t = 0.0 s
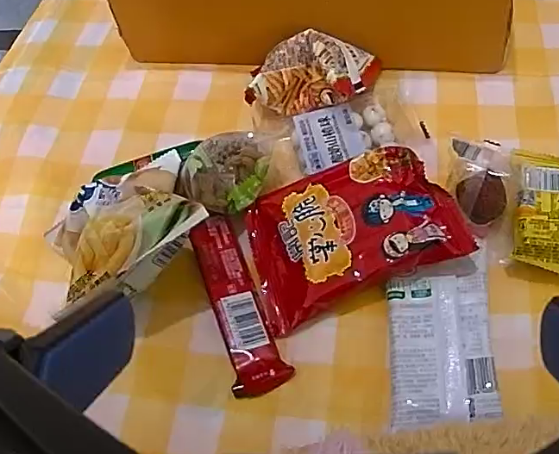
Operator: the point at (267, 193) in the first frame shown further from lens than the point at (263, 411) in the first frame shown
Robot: yes
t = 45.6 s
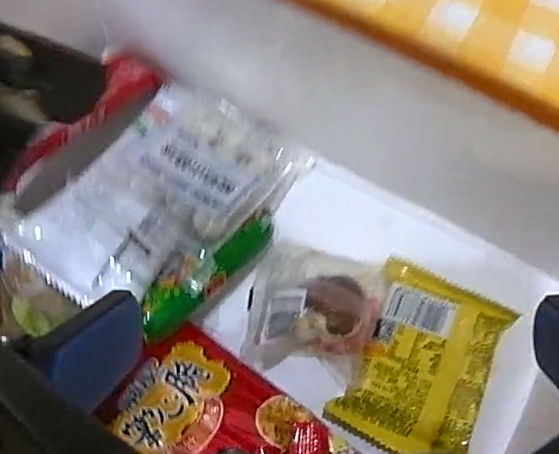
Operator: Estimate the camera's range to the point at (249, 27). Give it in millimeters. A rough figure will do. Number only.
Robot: 277
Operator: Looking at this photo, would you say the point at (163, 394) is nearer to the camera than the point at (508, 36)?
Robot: yes
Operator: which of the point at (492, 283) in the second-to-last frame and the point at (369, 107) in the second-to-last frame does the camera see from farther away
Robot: point at (369, 107) in the second-to-last frame
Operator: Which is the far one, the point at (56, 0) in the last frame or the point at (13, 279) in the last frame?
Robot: point at (56, 0) in the last frame
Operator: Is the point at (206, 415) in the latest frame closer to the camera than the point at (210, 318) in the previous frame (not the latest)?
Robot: yes
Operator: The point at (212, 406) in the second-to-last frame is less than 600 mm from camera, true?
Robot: yes
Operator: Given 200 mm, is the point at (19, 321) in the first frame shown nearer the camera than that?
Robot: no
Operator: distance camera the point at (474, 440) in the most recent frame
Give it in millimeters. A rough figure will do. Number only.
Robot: 280
